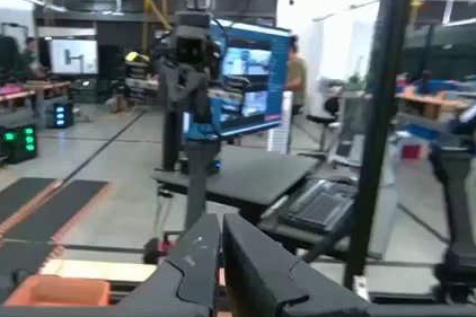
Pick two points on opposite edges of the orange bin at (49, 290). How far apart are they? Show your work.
Physical span ~ 19.5 cm
Edges: (15, 291), (108, 291)
Apparent span = 108 - 15 = 93 px
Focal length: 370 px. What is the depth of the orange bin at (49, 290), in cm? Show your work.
Depth = focal length * physical span / apparent span = 370 * 19.5 / 93 = 77.6 cm
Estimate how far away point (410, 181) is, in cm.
474.7
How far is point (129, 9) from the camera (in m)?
5.468
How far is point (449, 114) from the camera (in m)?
4.829
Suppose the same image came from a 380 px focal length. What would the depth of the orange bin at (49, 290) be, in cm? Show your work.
Depth = focal length * physical span / apparent span = 380 * 19.5 / 93 = 79.7 cm
